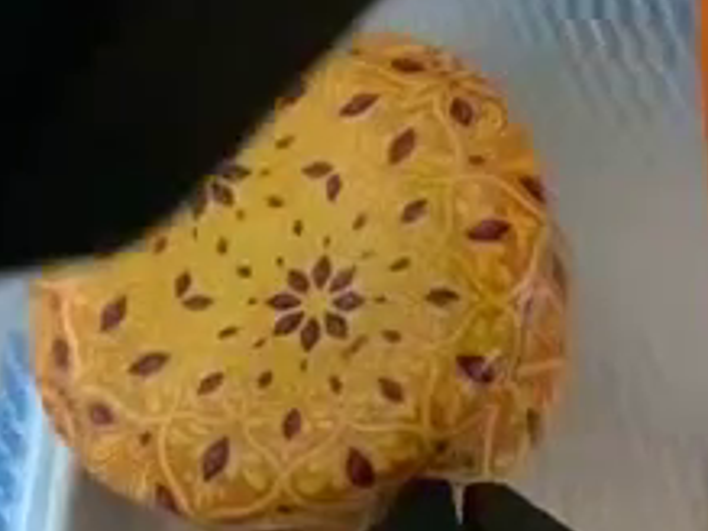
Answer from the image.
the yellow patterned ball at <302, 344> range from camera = 10.7 cm
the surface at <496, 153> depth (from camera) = 11.1 cm
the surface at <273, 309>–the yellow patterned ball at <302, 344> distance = 0.5 cm
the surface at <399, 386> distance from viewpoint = 10.3 cm
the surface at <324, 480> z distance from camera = 10.1 cm
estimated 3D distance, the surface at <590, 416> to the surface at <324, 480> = 6.1 cm
